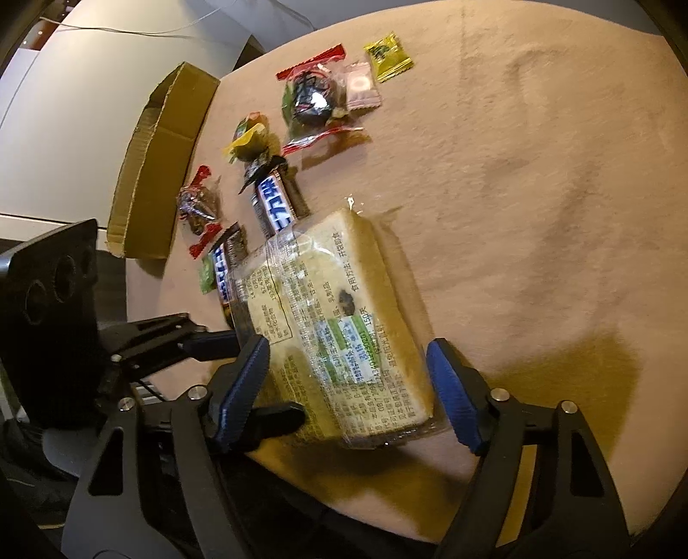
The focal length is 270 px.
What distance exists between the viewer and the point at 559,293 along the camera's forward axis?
85 mm

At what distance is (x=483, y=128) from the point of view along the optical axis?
0.105 metres

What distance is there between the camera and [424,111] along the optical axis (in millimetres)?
122

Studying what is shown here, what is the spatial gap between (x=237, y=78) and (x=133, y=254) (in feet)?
0.752

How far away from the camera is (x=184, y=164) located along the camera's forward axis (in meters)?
0.249

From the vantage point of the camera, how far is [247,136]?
0.163 metres

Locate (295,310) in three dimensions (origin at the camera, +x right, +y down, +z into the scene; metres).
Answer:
(-0.020, 0.015, 0.104)

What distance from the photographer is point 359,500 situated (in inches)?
4.87

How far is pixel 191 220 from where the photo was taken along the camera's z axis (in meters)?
0.196

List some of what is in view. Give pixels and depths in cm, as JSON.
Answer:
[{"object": "tan tablecloth", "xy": [537, 171], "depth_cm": 9.1}, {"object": "open cardboard box", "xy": [158, 142], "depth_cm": 21.0}]

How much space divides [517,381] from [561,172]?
9.7 cm

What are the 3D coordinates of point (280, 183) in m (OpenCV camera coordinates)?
(-0.039, -0.054, 0.152)

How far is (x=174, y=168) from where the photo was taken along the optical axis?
239 mm

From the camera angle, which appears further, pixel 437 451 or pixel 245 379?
pixel 437 451

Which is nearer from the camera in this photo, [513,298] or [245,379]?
[245,379]

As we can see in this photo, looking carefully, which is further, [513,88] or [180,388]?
[180,388]

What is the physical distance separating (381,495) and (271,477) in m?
0.093

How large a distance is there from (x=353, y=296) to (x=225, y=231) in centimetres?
13.9
